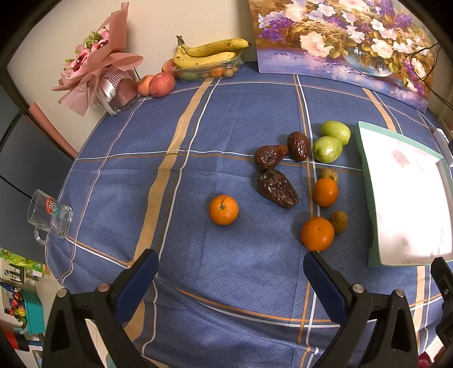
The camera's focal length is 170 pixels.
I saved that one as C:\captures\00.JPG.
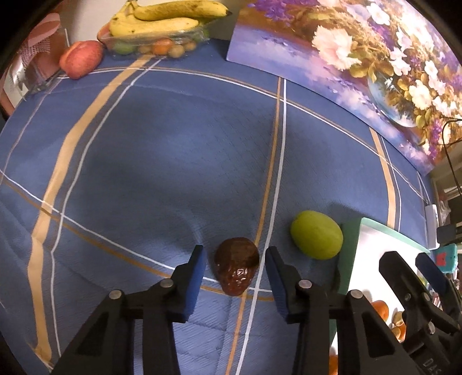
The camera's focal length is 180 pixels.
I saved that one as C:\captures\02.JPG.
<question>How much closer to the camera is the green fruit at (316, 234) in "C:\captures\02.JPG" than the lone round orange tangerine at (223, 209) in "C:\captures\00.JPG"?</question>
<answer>7.0 cm</answer>
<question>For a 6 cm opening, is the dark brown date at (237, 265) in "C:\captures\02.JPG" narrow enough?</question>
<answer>Yes</answer>
